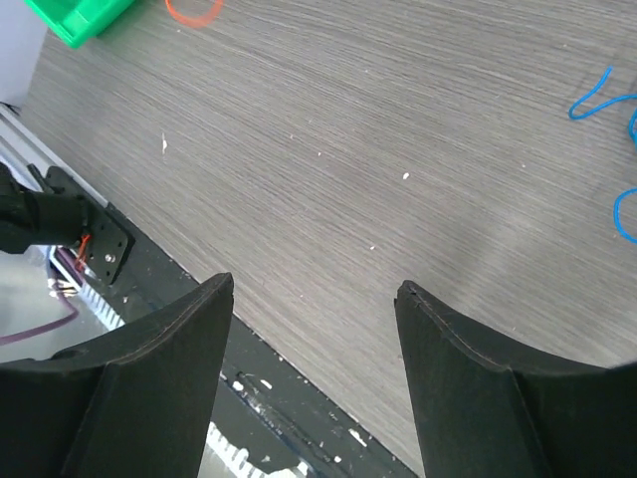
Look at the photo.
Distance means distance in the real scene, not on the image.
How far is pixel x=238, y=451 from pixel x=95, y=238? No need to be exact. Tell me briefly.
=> My estimate is 12 inches.
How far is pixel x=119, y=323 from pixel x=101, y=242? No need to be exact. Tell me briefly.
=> My estimate is 4 inches.
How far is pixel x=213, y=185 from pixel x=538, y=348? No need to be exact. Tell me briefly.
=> My estimate is 12 inches.
